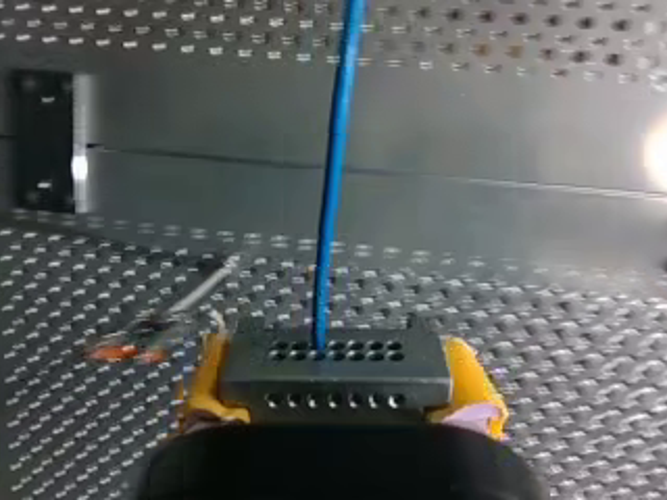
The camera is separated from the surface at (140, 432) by 50 centimeters.
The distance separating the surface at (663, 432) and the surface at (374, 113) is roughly 30 centimeters.
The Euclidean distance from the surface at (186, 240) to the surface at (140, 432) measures 17 centimeters.
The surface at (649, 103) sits 39 centimeters from the camera.
